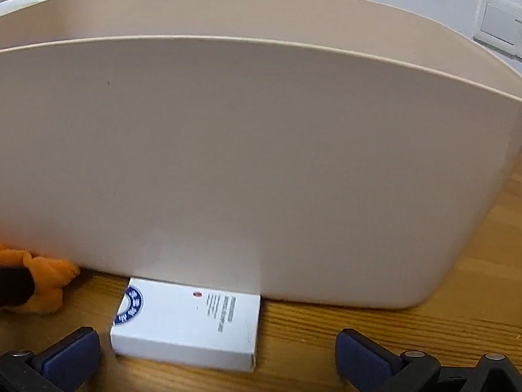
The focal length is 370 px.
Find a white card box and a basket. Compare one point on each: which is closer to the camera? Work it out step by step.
White card box: at (187, 327), depth ≈ 14.2 cm
Basket: at (225, 166), depth ≈ 10.7 cm
Depths: 10.7 < 14.2
Closer to the camera: basket
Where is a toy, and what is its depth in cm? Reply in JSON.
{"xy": [46, 277], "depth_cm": 15.4}
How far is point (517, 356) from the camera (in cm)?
14.3
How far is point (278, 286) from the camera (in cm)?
15.0
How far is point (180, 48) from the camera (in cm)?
8.0
